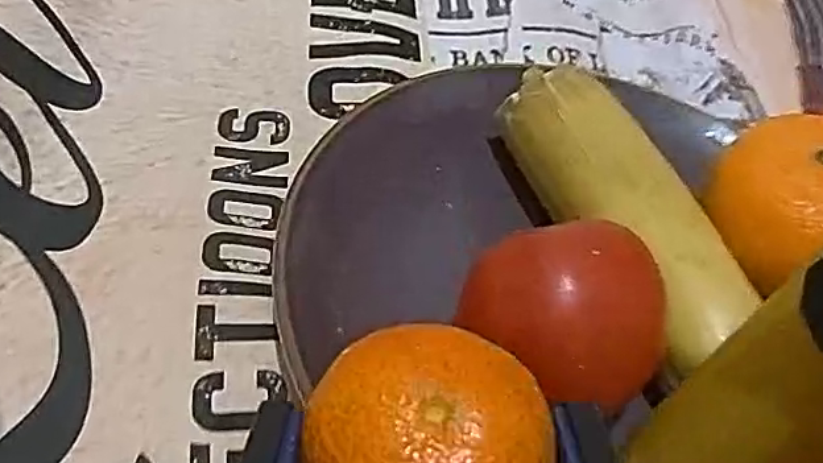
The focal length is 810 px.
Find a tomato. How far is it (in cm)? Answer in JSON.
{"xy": [566, 309], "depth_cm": 16.7}
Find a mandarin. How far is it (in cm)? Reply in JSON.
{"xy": [425, 449], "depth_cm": 10.1}
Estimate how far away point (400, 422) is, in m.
0.103
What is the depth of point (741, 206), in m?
0.213
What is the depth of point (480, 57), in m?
0.300
